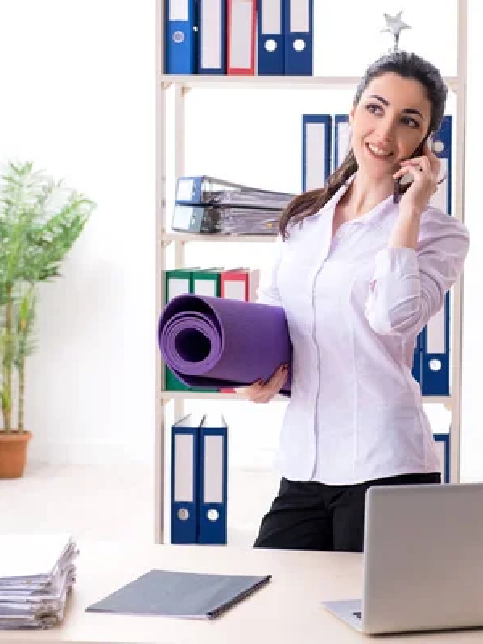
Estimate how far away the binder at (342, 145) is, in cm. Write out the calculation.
Opposite edges: (339, 114), (339, 167)
Physical size ≈ 15.4 cm
Apparent size = 167 − 114 = 53 px
Focal length ≈ 1300 px
Depth = focal length × physical size / apparent size = 1300 × 15.4 / 53 = 377.7 cm
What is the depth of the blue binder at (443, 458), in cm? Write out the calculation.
Opposite edges: (441, 433), (443, 482)
Physical size ≈ 14.2 cm
Apparent size = √((443 − 441)² + (482 − 433)²) = 49 px
Depth = focal length × physical size / apparent size = 1300 × 14.2 / 49 = 376.7 cm
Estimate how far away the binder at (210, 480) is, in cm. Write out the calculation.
Opposite edges: (213, 418), (212, 544)
Physical size ≈ 36.7 cm
Apparent size = √((213 − 212)² + (544 − 418)²) = 126 px
Depth = focal length × physical size / apparent size = 1300 × 36.7 / 126 = 378.7 cm
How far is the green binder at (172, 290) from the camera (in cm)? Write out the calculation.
Opposite edges: (179, 268), (176, 391)
Physical size ≈ 36.2 cm
Apparent size = √((179 − 176)² + (391 − 268)²) = 123 px
Depth = focal length × physical size / apparent size = 1300 × 36.2 / 123 = 382.6 cm
